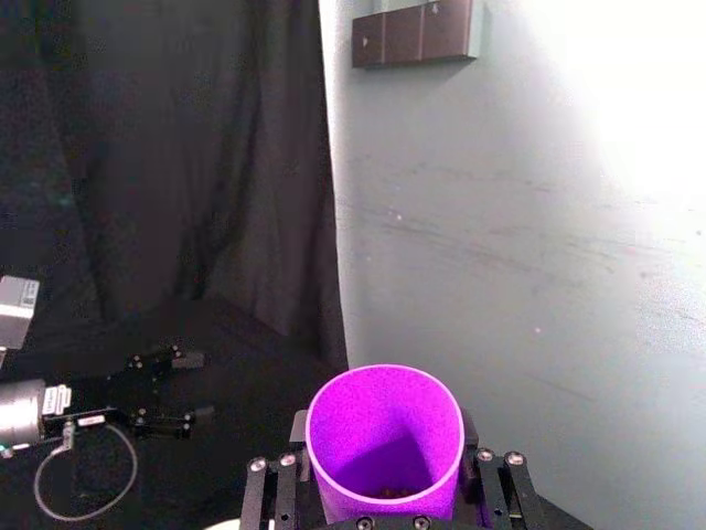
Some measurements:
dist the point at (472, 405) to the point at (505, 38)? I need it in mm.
670
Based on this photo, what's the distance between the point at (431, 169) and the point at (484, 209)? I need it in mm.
131
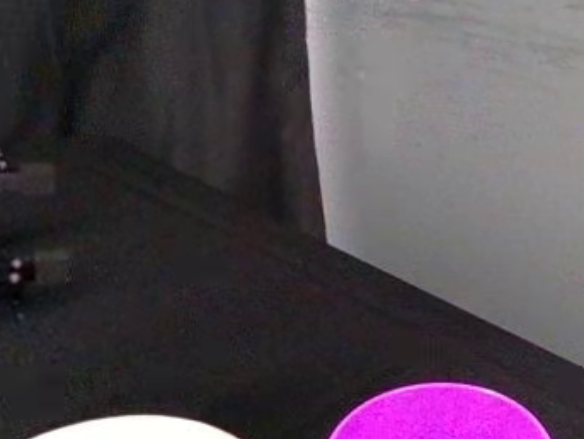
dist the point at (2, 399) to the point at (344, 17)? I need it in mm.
654
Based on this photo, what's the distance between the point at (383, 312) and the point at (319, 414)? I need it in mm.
116
